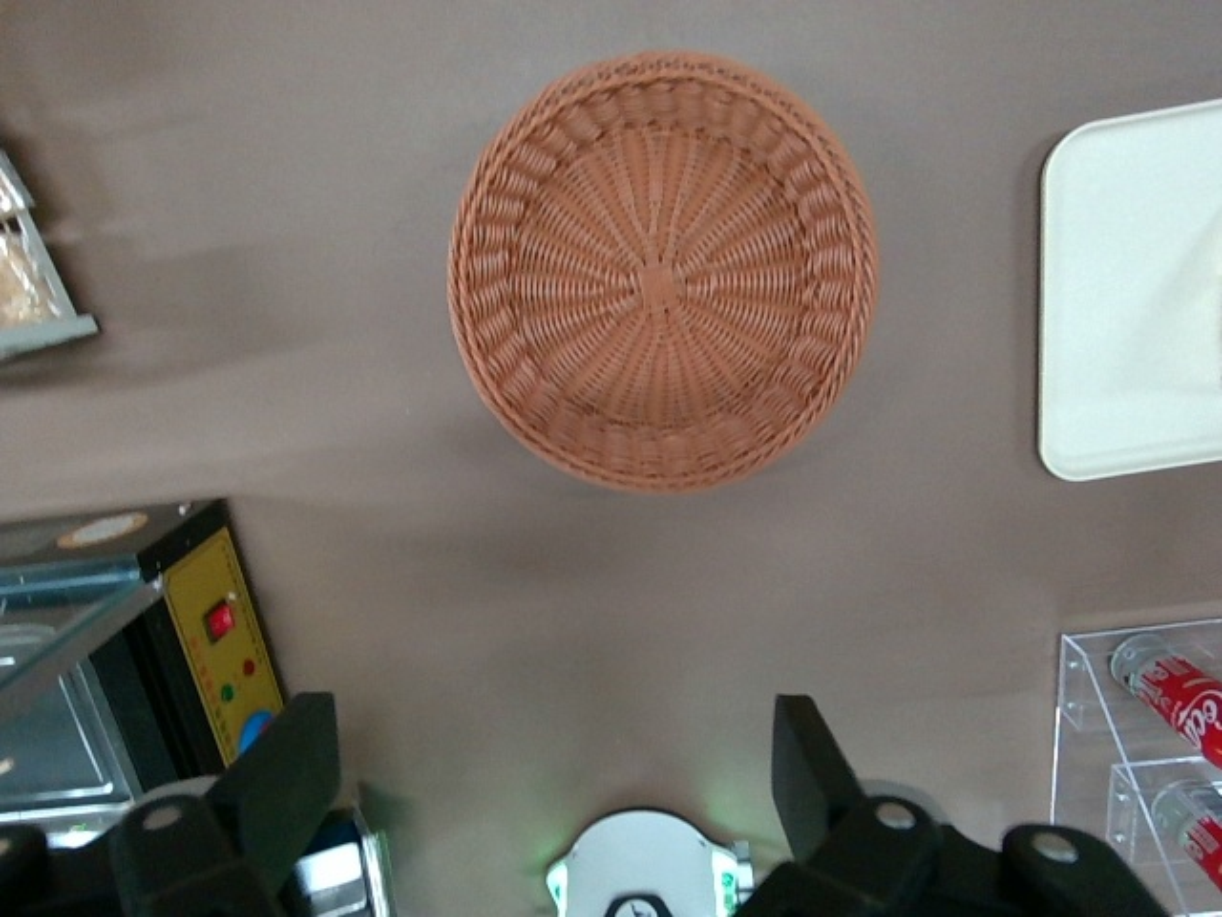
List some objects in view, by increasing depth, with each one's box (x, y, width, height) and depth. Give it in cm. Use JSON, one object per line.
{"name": "toaster oven", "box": [0, 501, 283, 345], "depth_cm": 50.5}
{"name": "round wicker basket", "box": [449, 52, 427, 439], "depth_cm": 54.0}
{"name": "white rectangular tray", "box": [1039, 101, 183, 380], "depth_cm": 55.7}
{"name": "red soda can", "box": [1109, 634, 113, 134], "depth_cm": 56.2}
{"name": "clear acrylic rack", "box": [1050, 619, 172, 298], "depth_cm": 68.1}

